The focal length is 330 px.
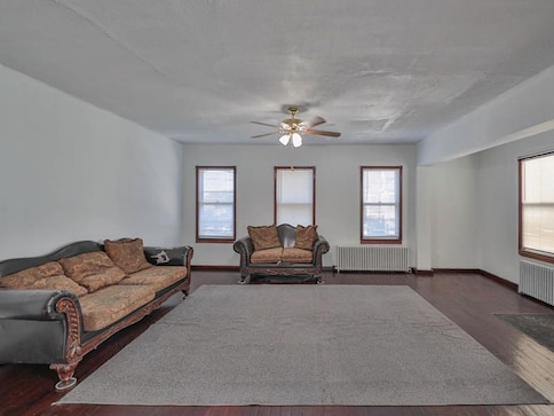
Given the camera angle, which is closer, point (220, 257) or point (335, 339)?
point (335, 339)

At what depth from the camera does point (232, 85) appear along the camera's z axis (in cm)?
354

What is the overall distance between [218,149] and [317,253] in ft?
10.9

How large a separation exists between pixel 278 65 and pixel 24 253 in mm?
3170

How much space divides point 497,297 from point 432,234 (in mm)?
2047

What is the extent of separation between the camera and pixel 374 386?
101 inches

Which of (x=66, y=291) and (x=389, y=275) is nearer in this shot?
(x=66, y=291)

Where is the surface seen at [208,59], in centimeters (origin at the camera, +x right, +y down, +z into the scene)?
(-58, -130, 291)

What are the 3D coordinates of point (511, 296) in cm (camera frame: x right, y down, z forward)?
(365, 137, 488)

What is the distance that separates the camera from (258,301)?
191 inches

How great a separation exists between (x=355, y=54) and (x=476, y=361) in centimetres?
293

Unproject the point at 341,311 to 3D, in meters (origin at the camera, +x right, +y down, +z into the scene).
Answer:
(0.87, 1.37, 4.35)

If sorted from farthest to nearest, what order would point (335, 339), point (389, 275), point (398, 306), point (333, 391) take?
point (389, 275) → point (398, 306) → point (335, 339) → point (333, 391)

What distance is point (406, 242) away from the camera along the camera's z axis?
699cm

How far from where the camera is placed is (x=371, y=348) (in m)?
3.21

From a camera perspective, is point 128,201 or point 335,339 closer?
point 335,339

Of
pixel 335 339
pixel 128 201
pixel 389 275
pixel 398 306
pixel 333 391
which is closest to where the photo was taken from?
pixel 333 391

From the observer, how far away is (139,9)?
2181mm

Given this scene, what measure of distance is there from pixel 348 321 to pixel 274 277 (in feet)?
8.86

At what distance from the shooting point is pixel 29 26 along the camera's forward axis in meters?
2.51

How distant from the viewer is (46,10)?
89.5 inches

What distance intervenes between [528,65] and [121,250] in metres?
5.10

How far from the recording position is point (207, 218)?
298 inches
